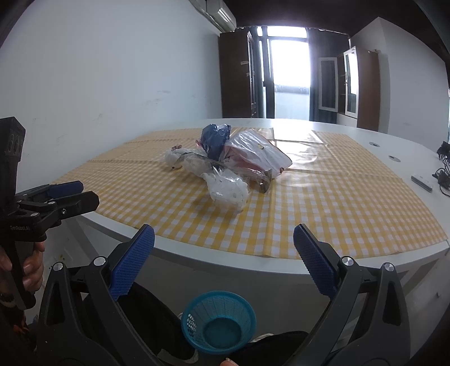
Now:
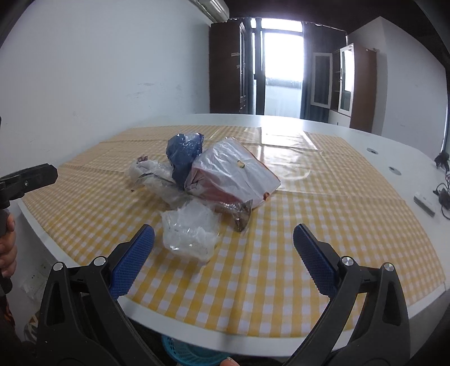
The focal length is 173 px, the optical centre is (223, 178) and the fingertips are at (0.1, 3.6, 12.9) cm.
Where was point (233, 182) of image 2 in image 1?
[257, 157]
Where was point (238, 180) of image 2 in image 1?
[260, 156]
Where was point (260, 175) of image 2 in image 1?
[276, 156]
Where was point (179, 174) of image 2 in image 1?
[213, 154]
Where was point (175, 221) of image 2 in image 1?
[218, 176]
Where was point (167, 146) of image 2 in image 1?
[202, 134]
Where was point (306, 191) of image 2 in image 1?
[313, 169]
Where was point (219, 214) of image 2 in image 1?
[247, 178]
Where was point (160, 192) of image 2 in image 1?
[198, 168]
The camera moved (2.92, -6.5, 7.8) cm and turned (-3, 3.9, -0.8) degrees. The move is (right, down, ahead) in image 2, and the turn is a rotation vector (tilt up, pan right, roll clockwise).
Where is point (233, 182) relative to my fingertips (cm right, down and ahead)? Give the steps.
Same point in image 1: (257, 157)
Lens distortion: small
With the camera's turn undone = (257, 157) rotated by (3, -3.9, 0.8) degrees = (245, 148)
Shift in y = 148 - 182 = -34 px
Pixels from centre = 148 - 178 = -30 px
Depth = (focal length * move down - pixels from centre * move ahead) / shift = (173 * (-6.5) - (-30) * 7.8) / (-34) = (-1124.5 - (-234)) / (-34) = -890.5 / (-34) = 26.2 cm
Right of the camera = (x - centre x) * depth / focal length = (233 - 223) * 26.2 / 173 = 1.5 cm
Down from the camera = (y - centre y) * depth / focal length = (182 - 178) * 26.2 / 173 = 0.6 cm
From the fingertips = (right, down, depth) - fingertips = (1.5, 0.6, 26.2) - (0.1, 3.6, 12.9) = (1.4, -3.0, 13.3) cm
Between the fingers? no
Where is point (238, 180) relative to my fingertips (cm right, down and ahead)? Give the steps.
Same point in image 1: (260, 156)
Lens distortion: small
With the camera's turn undone = (260, 156) rotated by (3, -3.9, 0.8) degrees = (248, 147)
Shift in y = 147 - 180 = -33 px
Pixels from centre = 147 - 178 = -31 px
Depth = (focal length * move down - pixels from centre * move ahead) / shift = (173 * (-6.5) - (-31) * 7.8) / (-33) = (-1124.5 - (-241.8)) / (-33) = -882.7 / (-33) = 26.7 cm
Right of the camera = (x - centre x) * depth / focal length = (238 - 223) * 26.7 / 173 = 2.3 cm
Down from the camera = (y - centre y) * depth / focal length = (180 - 178) * 26.7 / 173 = 0.3 cm
From the fingertips = (right, down, depth) - fingertips = (2.3, 0.3, 26.7) - (0.1, 3.6, 12.9) = (2.2, -3.3, 13.8) cm
Between the fingers? no
